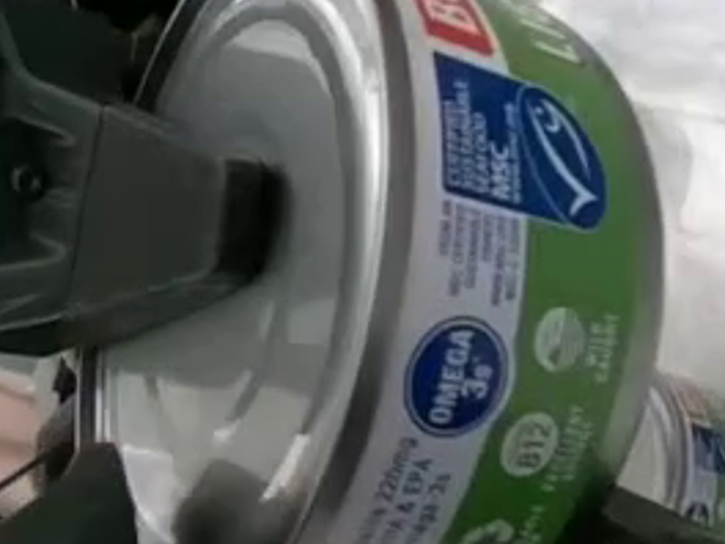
Prompt: Quick one: depth of the green-label can at [457, 306] (centimetres)?
Response: Its depth is about 7.9 centimetres.

Prompt: Give me the depth of the spot at [679, 50]. Report lengths in centimetres.
Response: It's about 38.3 centimetres away.

Prompt: Is the camera more than 30 centimetres away from the spot at [163, 9]? Write 1 for yes and 0 for no.
Response: 0

